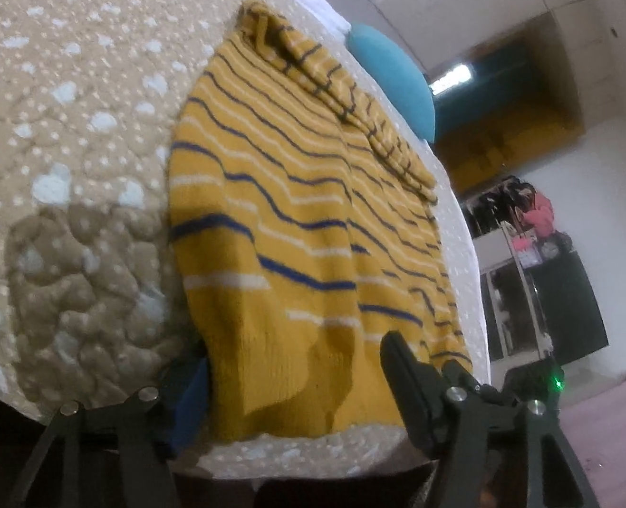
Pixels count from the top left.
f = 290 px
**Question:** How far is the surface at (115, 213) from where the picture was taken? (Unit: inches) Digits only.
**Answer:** 3.6

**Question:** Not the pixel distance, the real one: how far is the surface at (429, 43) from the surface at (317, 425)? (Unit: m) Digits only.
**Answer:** 2.627

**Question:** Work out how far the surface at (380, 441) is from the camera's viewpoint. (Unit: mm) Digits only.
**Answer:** 174

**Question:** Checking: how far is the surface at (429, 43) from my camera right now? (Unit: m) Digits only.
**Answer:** 1.787

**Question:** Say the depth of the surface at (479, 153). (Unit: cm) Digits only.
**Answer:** 285.6

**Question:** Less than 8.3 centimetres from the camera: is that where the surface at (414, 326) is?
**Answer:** No

